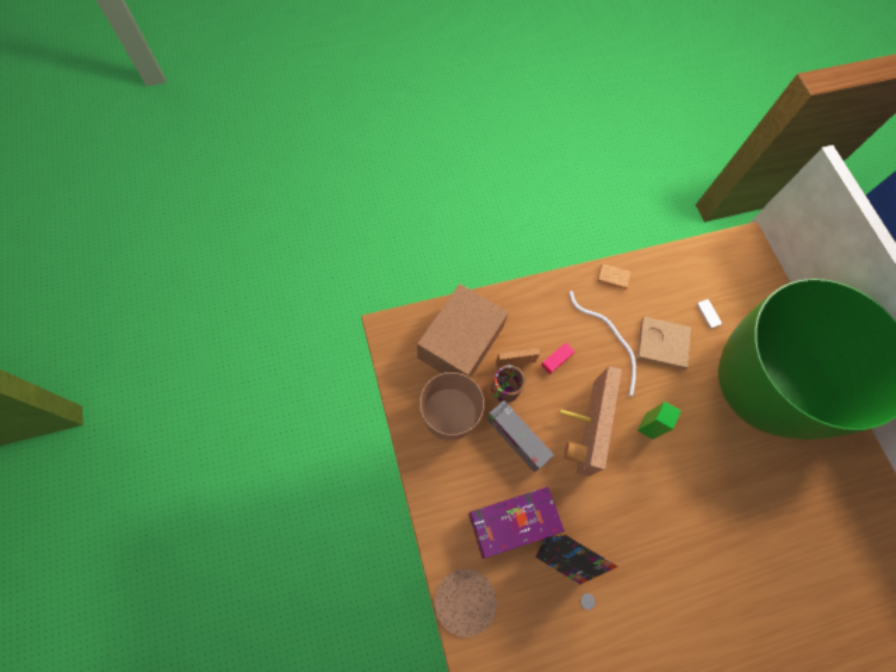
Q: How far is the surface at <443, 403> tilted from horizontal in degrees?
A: 0
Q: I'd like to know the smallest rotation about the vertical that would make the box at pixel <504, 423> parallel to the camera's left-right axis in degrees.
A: 49
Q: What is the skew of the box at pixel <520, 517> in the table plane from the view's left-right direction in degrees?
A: 17
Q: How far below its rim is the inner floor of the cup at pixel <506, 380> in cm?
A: 5.1
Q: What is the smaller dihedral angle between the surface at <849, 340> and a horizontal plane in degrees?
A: 82
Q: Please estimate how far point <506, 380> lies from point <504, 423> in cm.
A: 9.9
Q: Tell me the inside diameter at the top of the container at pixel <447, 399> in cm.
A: 10.0
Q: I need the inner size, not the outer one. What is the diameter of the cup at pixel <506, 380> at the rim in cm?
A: 4.4
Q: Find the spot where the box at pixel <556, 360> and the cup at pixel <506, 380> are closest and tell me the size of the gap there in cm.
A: 5.2
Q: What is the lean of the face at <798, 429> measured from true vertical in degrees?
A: 4
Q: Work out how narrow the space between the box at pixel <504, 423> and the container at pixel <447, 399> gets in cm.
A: 1.4
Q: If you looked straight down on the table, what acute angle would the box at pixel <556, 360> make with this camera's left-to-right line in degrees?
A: 41
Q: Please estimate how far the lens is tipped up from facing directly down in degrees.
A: 22
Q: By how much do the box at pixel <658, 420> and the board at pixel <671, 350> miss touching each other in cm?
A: 9.8
